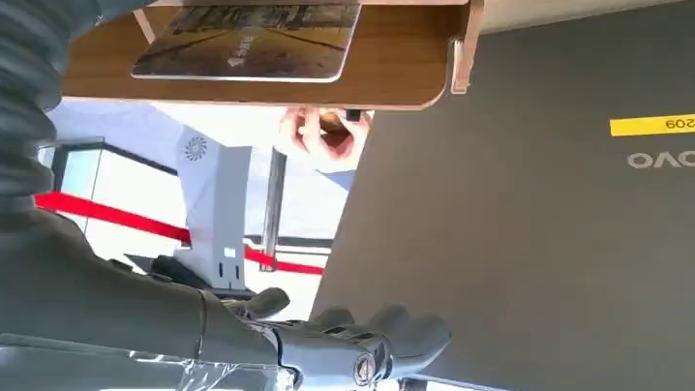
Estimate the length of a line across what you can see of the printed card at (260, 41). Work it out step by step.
True size ≈ 5.7 cm
Edges: (151, 41), (350, 41)
Size in pixels = 350 - 151 = 199 px
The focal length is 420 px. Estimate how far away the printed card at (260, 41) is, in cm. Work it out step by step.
Distance from the camera = focal length × true size / size in pixels = 420 × 5.7 / 199 = 12.0 cm
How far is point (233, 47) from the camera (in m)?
0.112
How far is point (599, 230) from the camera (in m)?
0.193
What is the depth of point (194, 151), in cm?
148.0
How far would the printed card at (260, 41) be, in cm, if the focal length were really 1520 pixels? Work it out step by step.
Distance from the camera = focal length × true size / size in pixels = 1520 × 5.7 / 199 = 43.5 cm
